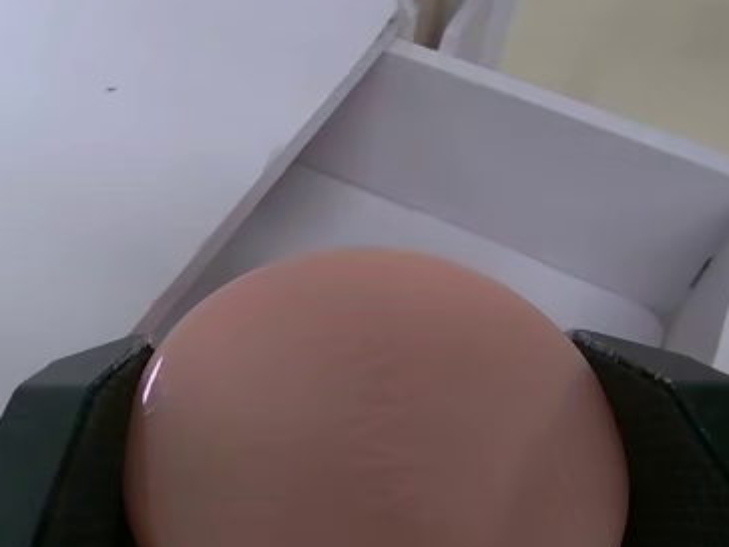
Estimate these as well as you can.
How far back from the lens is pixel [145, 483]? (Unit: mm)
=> approx. 76 mm
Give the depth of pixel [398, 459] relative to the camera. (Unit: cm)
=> approx. 7.8 cm
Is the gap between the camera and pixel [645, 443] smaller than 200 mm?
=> yep
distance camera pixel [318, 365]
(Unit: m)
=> approx. 0.084 m
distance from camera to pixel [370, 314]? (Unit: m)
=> approx. 0.088 m
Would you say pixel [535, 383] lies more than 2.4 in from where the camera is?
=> yep
